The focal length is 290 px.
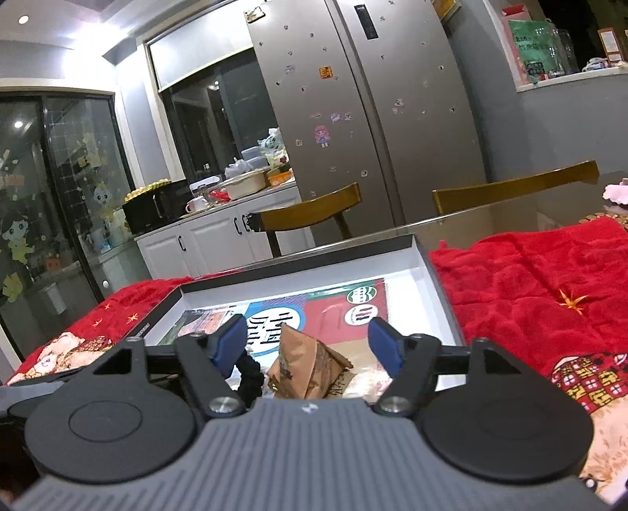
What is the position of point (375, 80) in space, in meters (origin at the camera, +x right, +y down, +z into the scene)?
(0.298, -0.776, 1.167)

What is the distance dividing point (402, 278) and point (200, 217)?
1801 millimetres

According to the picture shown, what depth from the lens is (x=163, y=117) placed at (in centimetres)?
208.9

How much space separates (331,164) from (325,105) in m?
0.281

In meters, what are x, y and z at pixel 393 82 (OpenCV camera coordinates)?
(0.382, -0.773, 1.160)

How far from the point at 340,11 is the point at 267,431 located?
5.105ft

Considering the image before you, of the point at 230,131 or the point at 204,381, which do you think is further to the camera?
the point at 230,131

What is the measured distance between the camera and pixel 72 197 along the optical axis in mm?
1542

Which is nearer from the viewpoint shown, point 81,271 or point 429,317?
point 429,317

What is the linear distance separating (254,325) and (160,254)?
79.12 inches

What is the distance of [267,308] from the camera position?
326mm

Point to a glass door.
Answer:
[59,189]

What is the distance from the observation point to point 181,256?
198.1 cm

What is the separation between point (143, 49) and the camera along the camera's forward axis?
1.822m

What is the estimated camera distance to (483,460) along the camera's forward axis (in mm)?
35

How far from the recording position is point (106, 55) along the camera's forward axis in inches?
68.00

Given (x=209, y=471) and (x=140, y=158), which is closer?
(x=209, y=471)

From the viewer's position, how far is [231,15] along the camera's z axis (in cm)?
174.2
